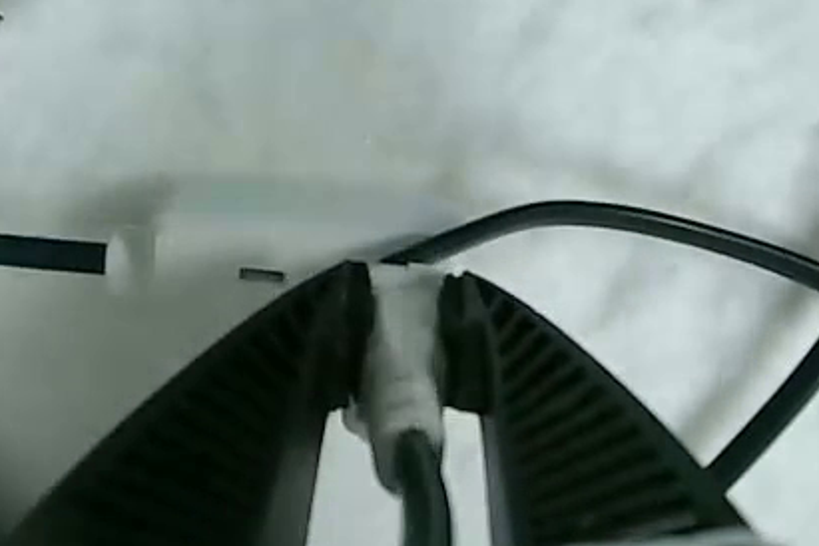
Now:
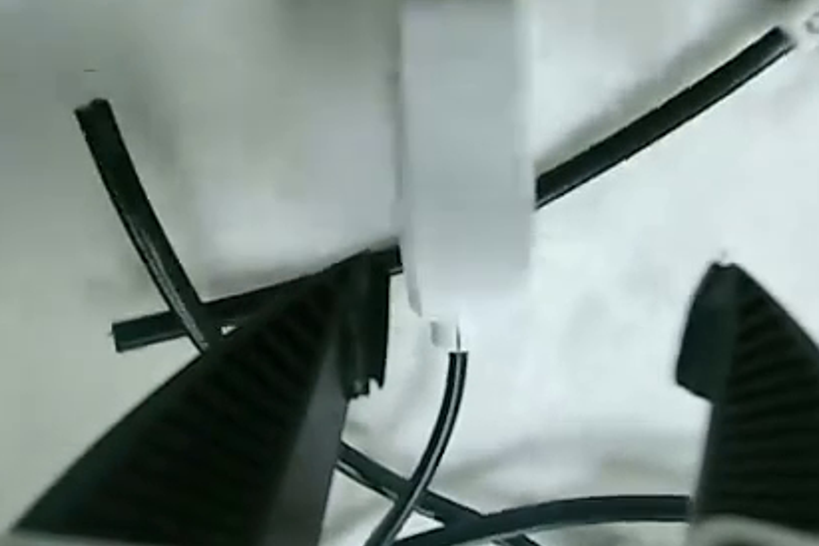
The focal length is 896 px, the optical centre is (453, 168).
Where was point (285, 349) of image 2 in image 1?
on the gripper
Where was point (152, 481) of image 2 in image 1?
on the gripper
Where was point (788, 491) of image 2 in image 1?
on the gripper
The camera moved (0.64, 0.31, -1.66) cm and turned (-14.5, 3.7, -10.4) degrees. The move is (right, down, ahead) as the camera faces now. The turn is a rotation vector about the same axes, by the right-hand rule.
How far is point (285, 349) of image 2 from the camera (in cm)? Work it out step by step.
Match in image 1: it moves with the camera, so can't triangulate
Depth by eye ≈ 11.1 cm
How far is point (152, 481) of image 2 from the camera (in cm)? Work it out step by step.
Match in image 1: it moves with the camera, so can't triangulate
Depth by eye ≈ 8.8 cm
